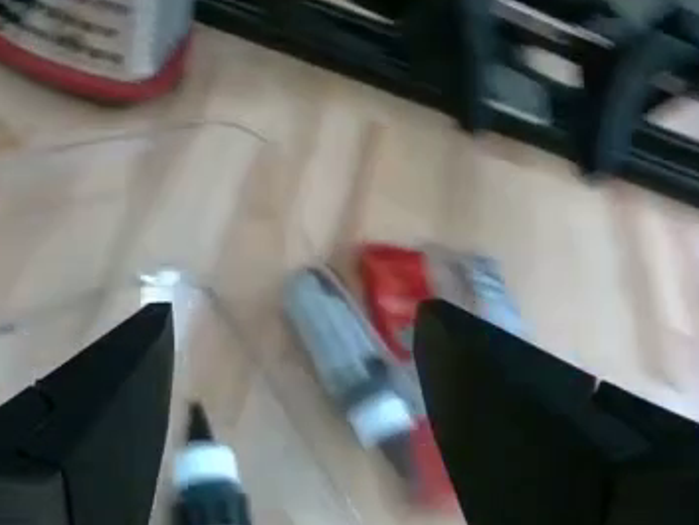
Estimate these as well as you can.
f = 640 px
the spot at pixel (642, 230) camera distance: 545 mm.
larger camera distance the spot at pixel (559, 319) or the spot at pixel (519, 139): The spot at pixel (519, 139).
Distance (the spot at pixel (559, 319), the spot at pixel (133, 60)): 326 mm.
